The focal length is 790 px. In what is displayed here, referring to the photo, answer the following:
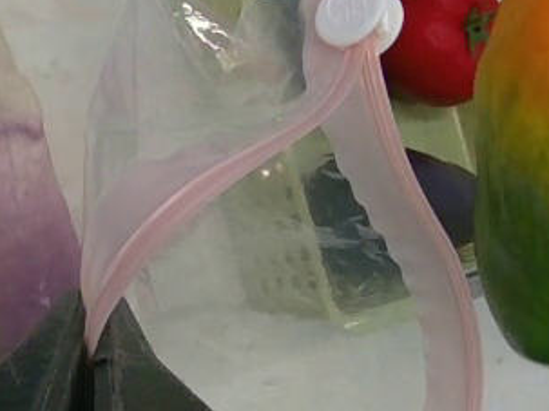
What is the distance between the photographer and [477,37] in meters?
0.480

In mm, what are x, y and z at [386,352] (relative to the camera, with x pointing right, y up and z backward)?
(66, -90, -499)

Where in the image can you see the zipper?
(211,183)

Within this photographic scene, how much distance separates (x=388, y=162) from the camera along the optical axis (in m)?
0.172

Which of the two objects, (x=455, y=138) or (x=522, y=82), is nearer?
(x=522, y=82)

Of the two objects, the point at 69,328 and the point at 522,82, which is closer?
the point at 69,328

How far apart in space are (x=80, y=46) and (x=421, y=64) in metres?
0.195

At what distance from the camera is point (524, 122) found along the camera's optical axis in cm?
18.0

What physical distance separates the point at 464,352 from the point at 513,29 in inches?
2.75

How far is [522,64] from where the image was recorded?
17.9 centimetres

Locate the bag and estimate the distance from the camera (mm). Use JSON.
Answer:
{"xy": [211, 319], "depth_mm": 436}

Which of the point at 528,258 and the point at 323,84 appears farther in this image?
the point at 528,258

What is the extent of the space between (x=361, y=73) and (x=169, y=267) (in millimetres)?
280

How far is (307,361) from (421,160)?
13.1 cm

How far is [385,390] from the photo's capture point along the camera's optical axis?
0.494m

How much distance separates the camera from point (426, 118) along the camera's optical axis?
538 millimetres

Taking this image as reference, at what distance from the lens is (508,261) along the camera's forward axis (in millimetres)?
203

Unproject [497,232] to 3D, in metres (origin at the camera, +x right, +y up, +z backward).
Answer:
(0.052, -0.007, -0.201)

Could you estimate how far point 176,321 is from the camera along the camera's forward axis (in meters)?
0.424
